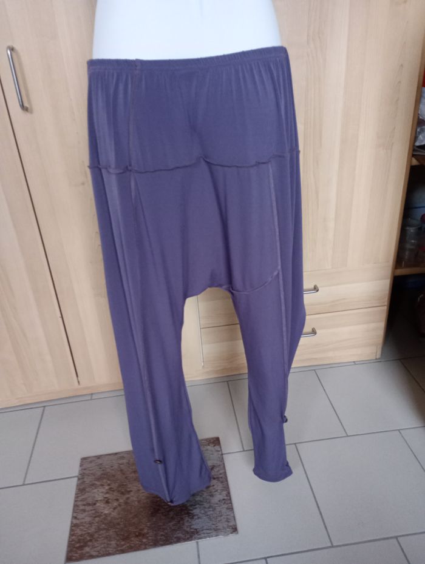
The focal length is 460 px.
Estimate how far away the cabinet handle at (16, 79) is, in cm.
105.7
